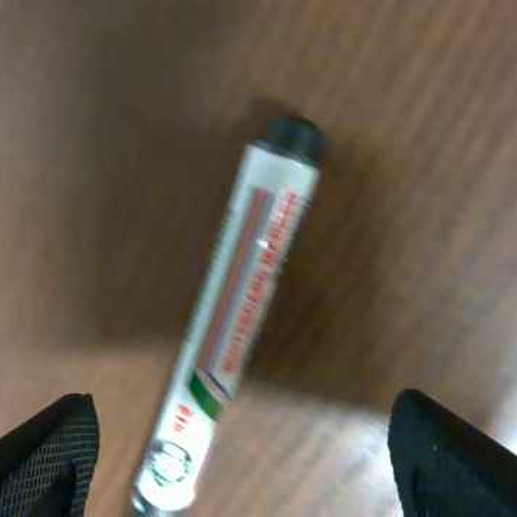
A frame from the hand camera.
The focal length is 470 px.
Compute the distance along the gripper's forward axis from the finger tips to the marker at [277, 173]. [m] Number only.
0.026

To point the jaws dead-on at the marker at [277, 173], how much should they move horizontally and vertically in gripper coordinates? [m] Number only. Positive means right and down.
[0.008, -0.046]

